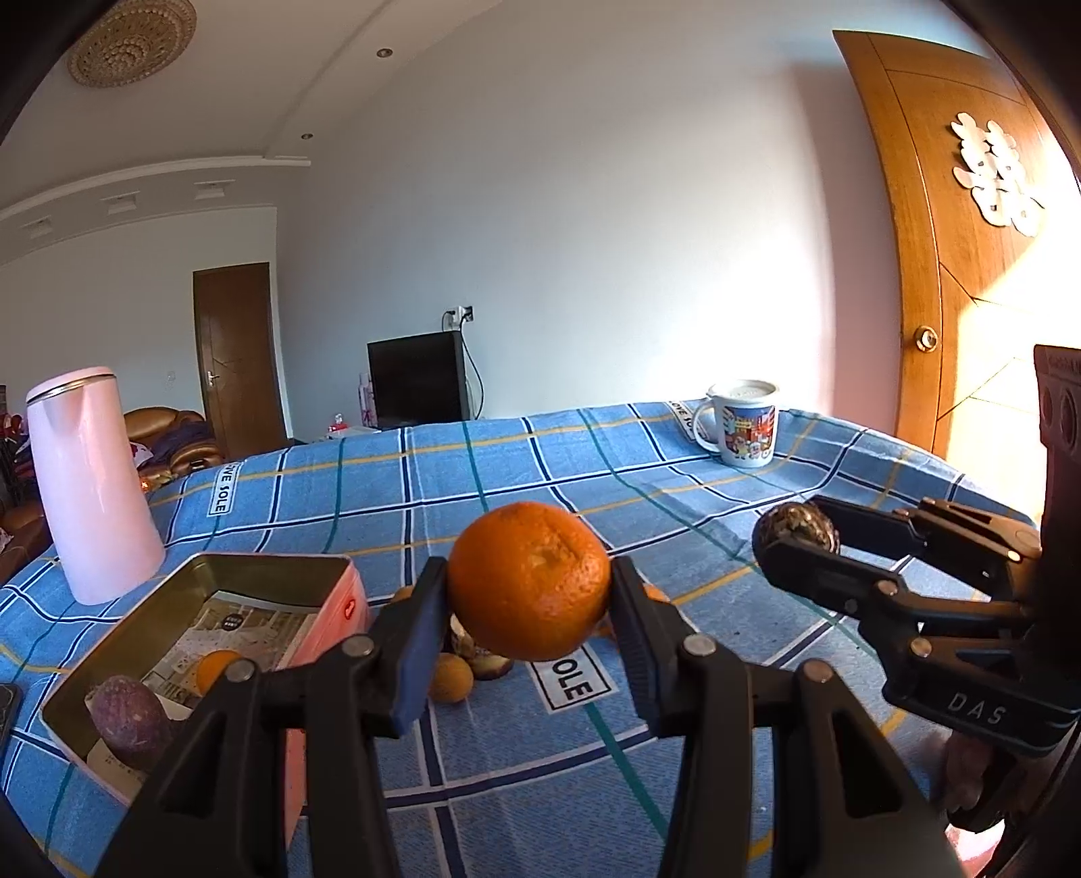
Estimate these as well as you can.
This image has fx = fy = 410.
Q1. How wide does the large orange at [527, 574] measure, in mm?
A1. Somewhere near 42 millimeters.

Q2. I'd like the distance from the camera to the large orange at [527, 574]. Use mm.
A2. It's 97 millimeters away.

